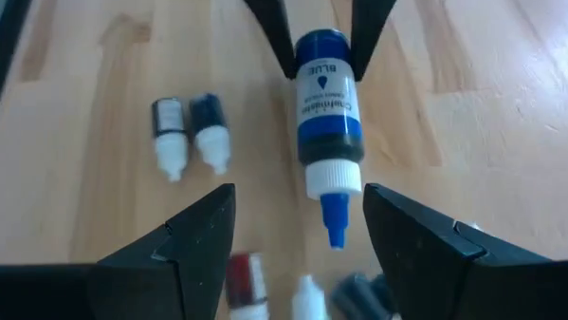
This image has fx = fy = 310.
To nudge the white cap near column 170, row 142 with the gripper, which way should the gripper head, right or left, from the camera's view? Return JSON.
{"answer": "left"}

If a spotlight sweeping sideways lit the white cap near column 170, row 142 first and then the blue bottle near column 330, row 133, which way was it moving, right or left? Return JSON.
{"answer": "right"}

